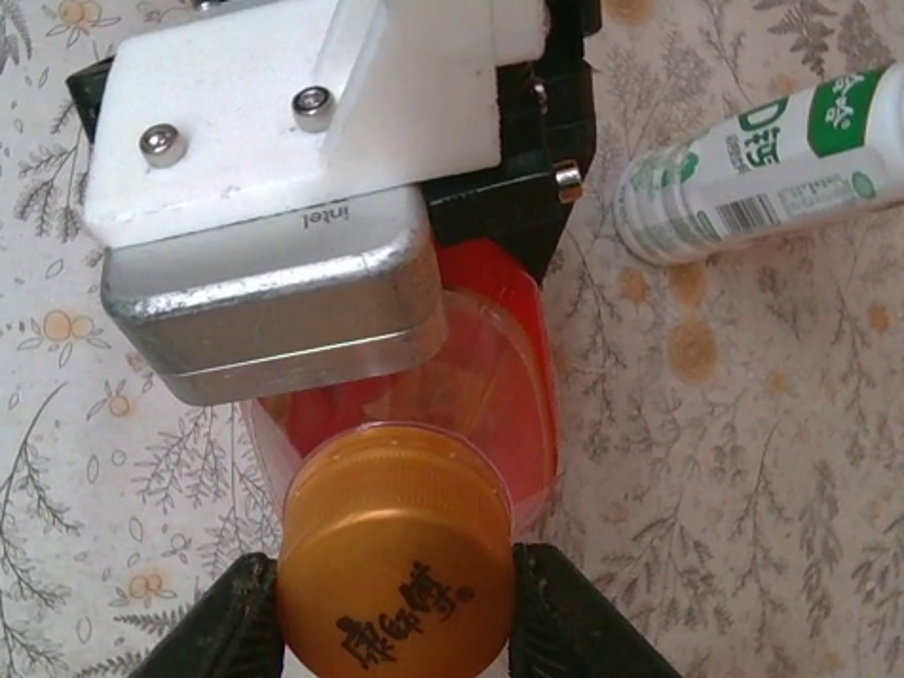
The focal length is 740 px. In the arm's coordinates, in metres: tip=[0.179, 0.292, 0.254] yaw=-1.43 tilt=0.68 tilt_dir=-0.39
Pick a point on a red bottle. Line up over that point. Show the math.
Red bottle: at (519, 388)
Where the gripper would land: (394, 584)
Gap right in the image ≈ 0.030 m
Gap up in the image ≈ 0.026 m
Image right, in the arm's axes = (cos(yaw), sin(yaw)) = (cos(-1.43), sin(-1.43)) = (0.140, -0.990)
Image up, in the arm's axes = (-sin(yaw), cos(yaw)) = (0.990, 0.140)
Move = gap right * image right + gap up * image up = 0.030 * (0.140, -0.990) + 0.026 * (0.990, 0.140) = (0.030, -0.026) m
Target = tip + move = (0.179, 0.292) + (0.030, -0.026) = (0.209, 0.266) m
Distance to move = sqrt(0.030^2 + (-0.026)^2) = 0.040 m
Lined up to begin with (within 0.02 m)? 0.040 >= 0.02, so no
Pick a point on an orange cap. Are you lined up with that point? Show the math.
Orange cap: at (395, 574)
Where the gripper would land: (394, 584)
Gap right in the image ≈ -0.004 m
Gap up in the image ≈ 0.003 m
Image right, in the arm's axes = (cos(yaw), sin(yaw)) = (cos(-1.43), sin(-1.43)) = (0.140, -0.990)
Image up, in the arm's axes = (-sin(yaw), cos(yaw)) = (0.990, 0.140)
Move = gap right * image right + gap up * image up = -0.004 * (0.140, -0.990) + 0.003 * (0.990, 0.140) = (0.002, 0.004) m
Target = tip + move = (0.179, 0.292) + (0.002, 0.004) = (0.181, 0.296) m
Distance to move = sqrt(0.002^2 + 0.004^2) = 0.004 m
Lined up (within 0.02 m)? 0.004 < 0.02, so yes
